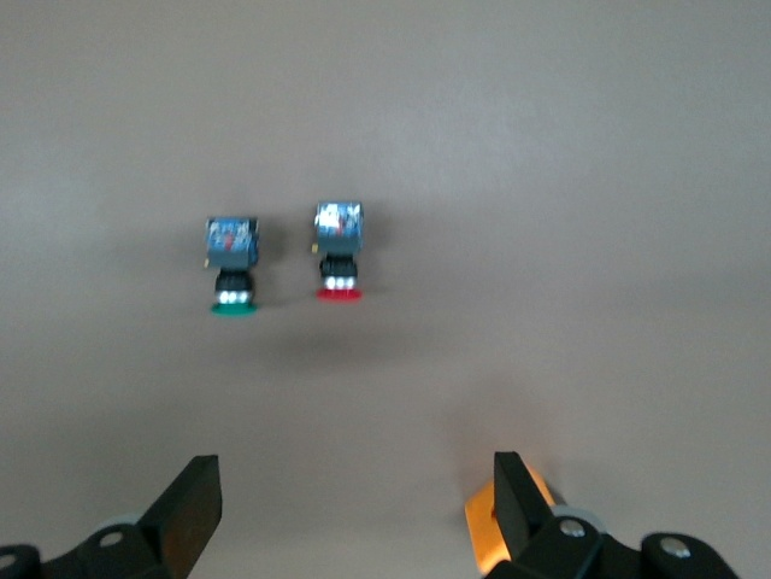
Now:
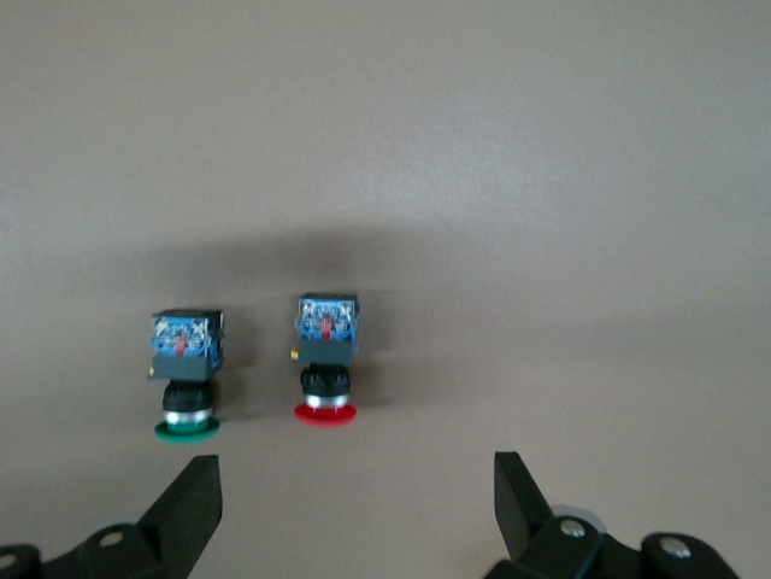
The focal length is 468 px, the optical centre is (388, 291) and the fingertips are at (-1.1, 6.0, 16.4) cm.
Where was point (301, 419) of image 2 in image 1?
[320, 298]
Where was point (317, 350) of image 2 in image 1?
[332, 244]
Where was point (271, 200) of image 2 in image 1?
[293, 128]
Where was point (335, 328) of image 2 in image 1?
[346, 227]
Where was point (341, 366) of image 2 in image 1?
[350, 256]
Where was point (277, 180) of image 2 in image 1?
[298, 112]
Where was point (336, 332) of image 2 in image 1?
[346, 230]
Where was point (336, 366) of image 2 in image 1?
[346, 256]
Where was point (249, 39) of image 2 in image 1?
out of view
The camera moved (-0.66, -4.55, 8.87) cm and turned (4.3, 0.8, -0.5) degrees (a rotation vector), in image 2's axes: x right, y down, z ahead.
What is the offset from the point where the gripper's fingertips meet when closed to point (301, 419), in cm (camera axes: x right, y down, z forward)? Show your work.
Same point in image 1: (320, 298)
Lens distortion: small
With the camera's turn undone = (320, 298) rotated by (-4.3, -0.8, 0.5) degrees = (313, 333)
Shift in y = 333 − 419 = -86 px
Pixels from centre = 333 − 291 = 42 px
Depth = (focal length × move down − pixels from centre × move ahead) ÷ shift = (468 × (-4.55) − 42 × 8.87) ÷ (-86) = (-2129.4 − 372.54) ÷ (-86) = -2501.94 ÷ (-86) = 29.1 cm
Right of the camera = (x − centre x) × depth ÷ focal length = (301 − 388) × 29.1 ÷ 468 = -5.4 cm
Down from the camera = (y − centre y) × depth ÷ focal length = (419 − 291) × 29.1 ÷ 468 = 8.0 cm
Offset = (right, down, depth) − fingertips = (-5.4, 8.0, 29.1) − (-1.1, 6.0, 16.4) = (-4.3, 2.0, 12.7) cm
Between the fingers? no
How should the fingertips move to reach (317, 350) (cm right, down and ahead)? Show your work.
Same point in image 1: (332, 244)
Lens distortion: small
With the camera's turn undone = (332, 244) rotated by (-4.3, -0.8, 0.5) degrees = (326, 279)
Shift in y = 279 − 350 = -71 px
Pixels from centre = 279 − 291 = -12 px
Depth = (focal length × move down − pixels from centre × move ahead) ÷ shift = (468 × (-4.55) − (-12) × 8.87) ÷ (-71) = (-2129.4 − (-106.44)) ÷ (-71) = -2022.96 ÷ (-71) = 28.5 cm
Right of the camera = (x − centre x) × depth ÷ focal length = (317 − 388) × 28.5 ÷ 468 = -4.3 cm
Down from the camera = (y − centre y) × depth ÷ focal length = (350 − 291) × 28.5 ÷ 468 = 3.6 cm
Offset = (right, down, depth) − fingertips = (-4.3, 3.6, 28.5) − (-1.1, 6.0, 16.4) = (-3.2, -2.4, 12.1) cm
Between the fingers? no
